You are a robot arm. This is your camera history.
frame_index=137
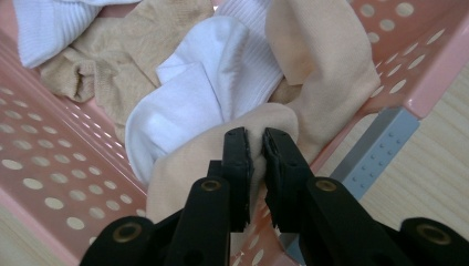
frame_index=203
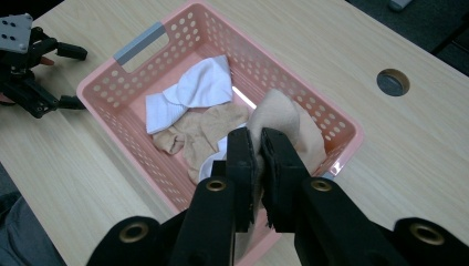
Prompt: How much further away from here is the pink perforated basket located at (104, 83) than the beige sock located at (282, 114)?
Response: 0.187 m more distance.

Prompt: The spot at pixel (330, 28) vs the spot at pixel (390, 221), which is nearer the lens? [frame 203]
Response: The spot at pixel (390, 221) is the nearer one.

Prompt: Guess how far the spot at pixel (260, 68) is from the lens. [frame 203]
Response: That's 0.335 m.

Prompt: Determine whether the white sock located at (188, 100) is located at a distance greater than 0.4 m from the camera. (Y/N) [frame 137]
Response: N.

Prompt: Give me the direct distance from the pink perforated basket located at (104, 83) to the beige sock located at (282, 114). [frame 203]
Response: roughly 0.280 m

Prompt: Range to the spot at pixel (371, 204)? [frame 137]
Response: Looks like 0.178 m.

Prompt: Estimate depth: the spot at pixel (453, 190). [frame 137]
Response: Approximately 0.176 m.

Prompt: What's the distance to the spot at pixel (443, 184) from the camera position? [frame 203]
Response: 0.322 m, roughly.

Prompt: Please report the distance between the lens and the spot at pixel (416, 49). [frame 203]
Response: 0.388 m, roughly.

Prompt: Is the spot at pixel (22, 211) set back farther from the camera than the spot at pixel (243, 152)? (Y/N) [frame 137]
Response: Y.

